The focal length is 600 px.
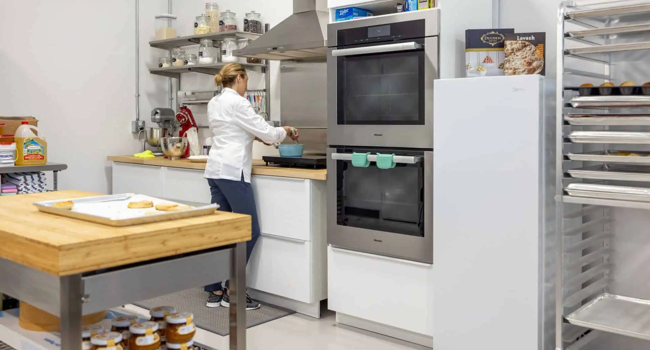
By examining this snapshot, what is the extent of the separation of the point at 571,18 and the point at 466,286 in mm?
1261

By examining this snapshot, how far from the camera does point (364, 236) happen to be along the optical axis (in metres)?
3.28

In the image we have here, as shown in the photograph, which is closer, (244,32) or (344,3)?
(344,3)

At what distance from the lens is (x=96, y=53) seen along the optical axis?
16.1 ft

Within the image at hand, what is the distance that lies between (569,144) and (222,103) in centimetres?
199

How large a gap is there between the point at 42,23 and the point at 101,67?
21.6 inches

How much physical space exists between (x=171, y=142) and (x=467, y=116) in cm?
254

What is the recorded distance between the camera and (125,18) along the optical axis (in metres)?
5.08

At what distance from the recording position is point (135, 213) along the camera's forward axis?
1.89 m

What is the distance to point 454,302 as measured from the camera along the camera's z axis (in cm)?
285

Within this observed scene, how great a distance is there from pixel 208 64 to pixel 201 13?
69 centimetres

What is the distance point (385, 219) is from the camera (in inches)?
126

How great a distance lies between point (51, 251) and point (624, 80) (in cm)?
258

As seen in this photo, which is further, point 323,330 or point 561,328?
point 323,330

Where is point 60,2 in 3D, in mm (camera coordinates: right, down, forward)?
(-2047, -1330, 4668)

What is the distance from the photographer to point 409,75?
3.07m

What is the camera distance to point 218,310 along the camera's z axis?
370 centimetres

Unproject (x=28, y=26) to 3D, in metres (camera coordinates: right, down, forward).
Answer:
(-2.21, -1.11, 4.51)

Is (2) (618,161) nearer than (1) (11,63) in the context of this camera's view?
Yes

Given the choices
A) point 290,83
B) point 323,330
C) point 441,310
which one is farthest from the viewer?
point 290,83

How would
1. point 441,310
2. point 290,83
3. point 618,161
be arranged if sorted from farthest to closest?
point 290,83, point 441,310, point 618,161

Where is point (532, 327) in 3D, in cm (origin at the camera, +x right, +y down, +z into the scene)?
(89, 66, 260)

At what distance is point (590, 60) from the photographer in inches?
109
